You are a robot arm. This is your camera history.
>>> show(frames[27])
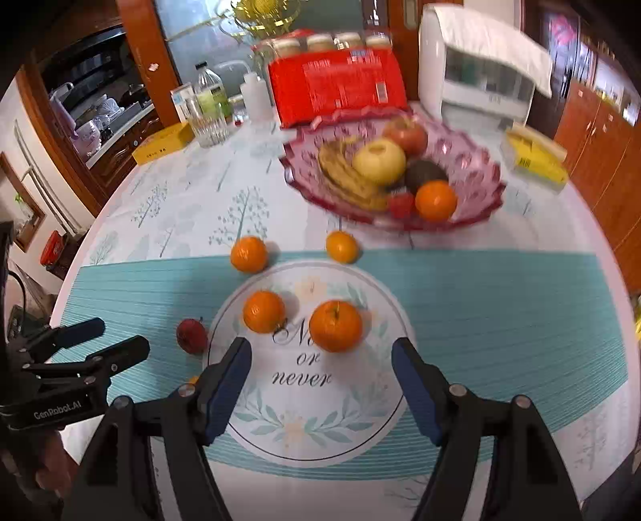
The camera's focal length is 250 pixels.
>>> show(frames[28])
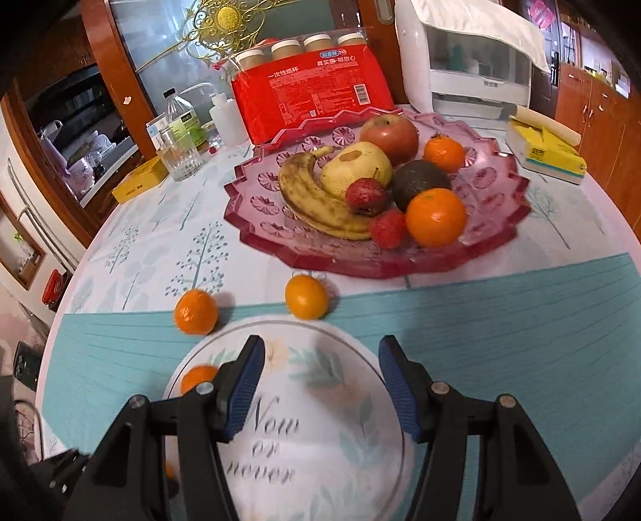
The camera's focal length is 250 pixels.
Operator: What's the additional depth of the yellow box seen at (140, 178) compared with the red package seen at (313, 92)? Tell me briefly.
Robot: Something like 10.8 centimeters.
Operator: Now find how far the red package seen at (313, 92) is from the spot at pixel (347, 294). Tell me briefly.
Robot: I'd say 36.4 centimeters.
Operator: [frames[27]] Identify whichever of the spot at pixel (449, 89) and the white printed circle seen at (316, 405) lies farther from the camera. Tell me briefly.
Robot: The spot at pixel (449, 89) is more distant.
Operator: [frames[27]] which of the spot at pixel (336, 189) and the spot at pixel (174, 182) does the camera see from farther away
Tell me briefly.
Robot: That's the spot at pixel (174, 182).
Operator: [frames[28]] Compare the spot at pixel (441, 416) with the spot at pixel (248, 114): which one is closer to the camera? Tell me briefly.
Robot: The spot at pixel (441, 416).
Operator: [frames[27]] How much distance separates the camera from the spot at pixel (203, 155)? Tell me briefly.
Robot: Depth: 44.2 centimeters.
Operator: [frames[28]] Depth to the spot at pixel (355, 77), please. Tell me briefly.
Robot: It's roughly 33.3 centimeters from the lens.
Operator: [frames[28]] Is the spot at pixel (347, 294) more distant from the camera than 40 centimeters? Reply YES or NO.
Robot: NO
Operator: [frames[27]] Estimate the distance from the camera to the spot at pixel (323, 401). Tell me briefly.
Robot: About 19.0 centimeters.
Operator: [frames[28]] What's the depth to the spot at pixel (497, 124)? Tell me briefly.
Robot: Roughly 32.4 centimeters from the viewpoint.
